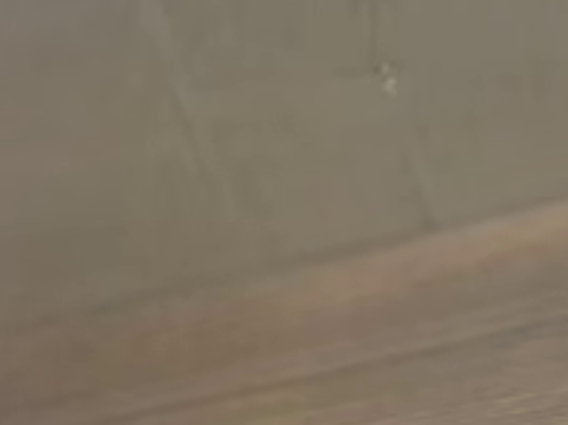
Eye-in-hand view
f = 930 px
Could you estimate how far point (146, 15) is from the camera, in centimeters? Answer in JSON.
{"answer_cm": 66.0}
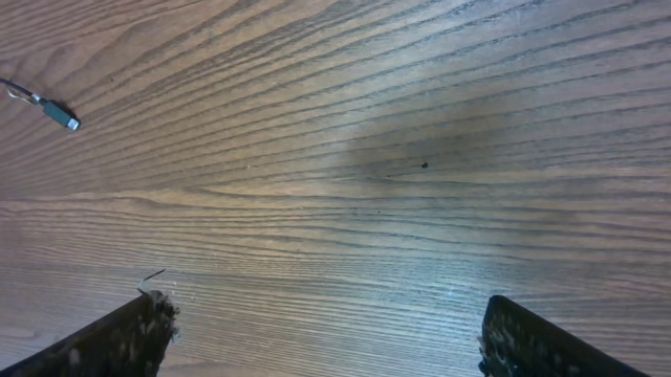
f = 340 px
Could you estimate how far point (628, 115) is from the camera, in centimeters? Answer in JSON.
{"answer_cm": 15.8}
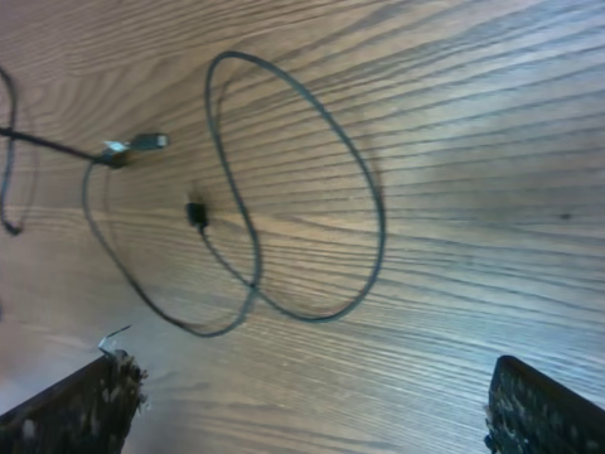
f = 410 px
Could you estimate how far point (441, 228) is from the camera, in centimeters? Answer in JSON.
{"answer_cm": 23.1}
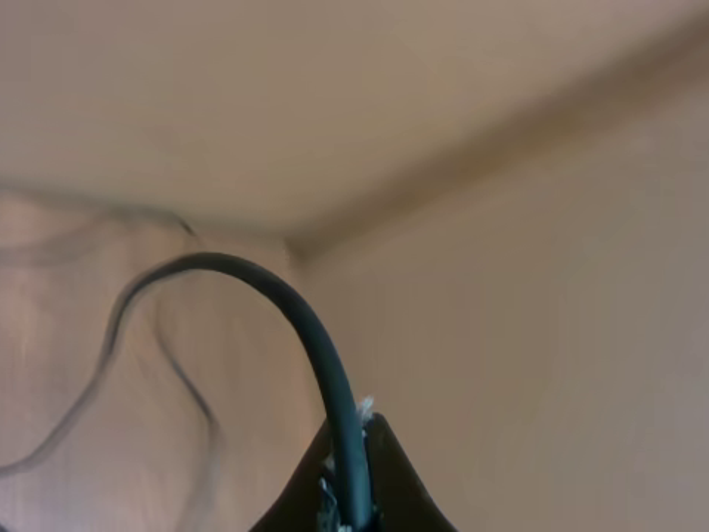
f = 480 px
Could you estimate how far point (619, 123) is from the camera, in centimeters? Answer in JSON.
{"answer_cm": 49.8}
